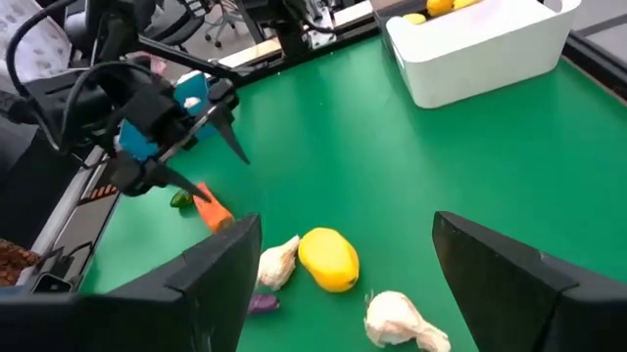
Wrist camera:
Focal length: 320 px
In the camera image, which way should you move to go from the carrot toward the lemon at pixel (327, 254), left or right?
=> right
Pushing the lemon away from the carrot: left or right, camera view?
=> right
